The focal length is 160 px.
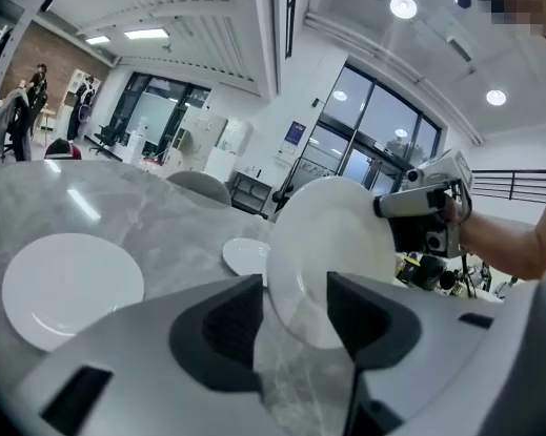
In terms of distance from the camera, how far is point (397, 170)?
3.289 m

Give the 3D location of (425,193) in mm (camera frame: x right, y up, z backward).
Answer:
(169, 22, -129)

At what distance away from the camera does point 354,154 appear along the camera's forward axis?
329.4 centimetres

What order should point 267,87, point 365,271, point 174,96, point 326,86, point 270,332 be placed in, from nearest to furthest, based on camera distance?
point 365,271 < point 270,332 < point 267,87 < point 326,86 < point 174,96

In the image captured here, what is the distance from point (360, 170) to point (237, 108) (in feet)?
10.470

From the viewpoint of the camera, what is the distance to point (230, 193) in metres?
3.173

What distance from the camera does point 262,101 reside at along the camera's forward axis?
2.861 meters

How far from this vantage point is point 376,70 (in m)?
2.446

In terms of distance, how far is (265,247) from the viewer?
37.8 cm

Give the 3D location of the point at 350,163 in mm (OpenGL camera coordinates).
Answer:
(1839, 1285, -3341)

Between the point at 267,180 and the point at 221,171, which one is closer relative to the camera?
the point at 221,171

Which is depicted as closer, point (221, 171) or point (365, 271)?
point (365, 271)

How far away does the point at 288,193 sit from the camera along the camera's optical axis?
3327mm

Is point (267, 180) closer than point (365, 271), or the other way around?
point (365, 271)

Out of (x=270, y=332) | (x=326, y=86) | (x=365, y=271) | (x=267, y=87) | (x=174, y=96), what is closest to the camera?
(x=365, y=271)

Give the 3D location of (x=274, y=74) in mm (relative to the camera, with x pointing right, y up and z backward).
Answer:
(-55, 2470, -2106)

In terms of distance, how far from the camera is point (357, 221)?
0.148 meters

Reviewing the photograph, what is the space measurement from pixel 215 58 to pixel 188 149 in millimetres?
1938

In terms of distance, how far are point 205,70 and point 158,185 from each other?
161.66 inches

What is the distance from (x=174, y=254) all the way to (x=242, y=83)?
3.857 meters

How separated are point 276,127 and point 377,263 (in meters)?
3.418

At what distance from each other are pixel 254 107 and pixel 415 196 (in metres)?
3.648

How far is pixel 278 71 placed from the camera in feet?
6.860
